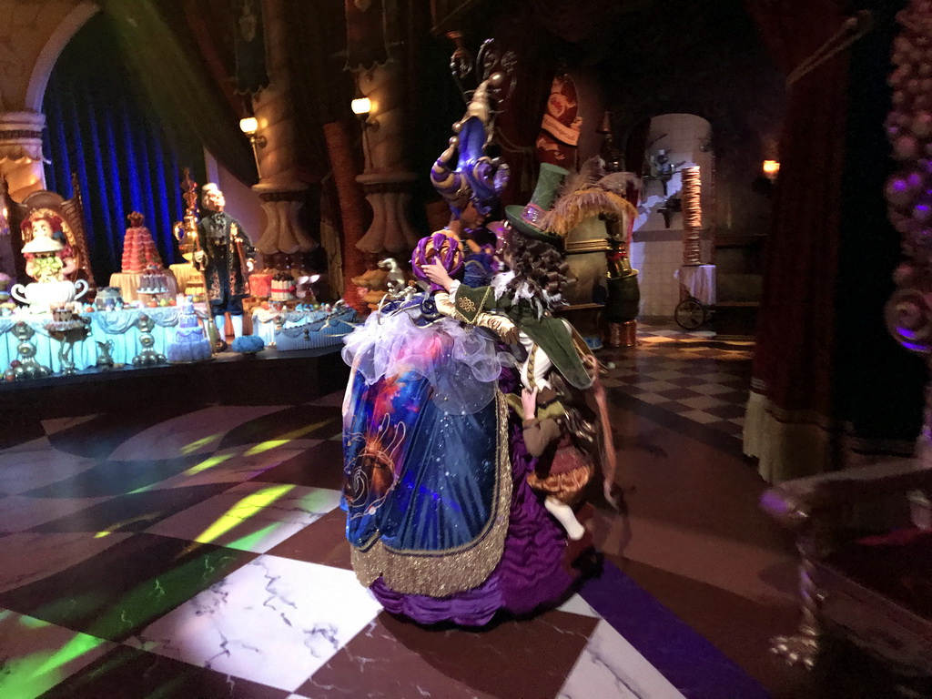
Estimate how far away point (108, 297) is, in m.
5.363
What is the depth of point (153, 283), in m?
5.801
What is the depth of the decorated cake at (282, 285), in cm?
632.4
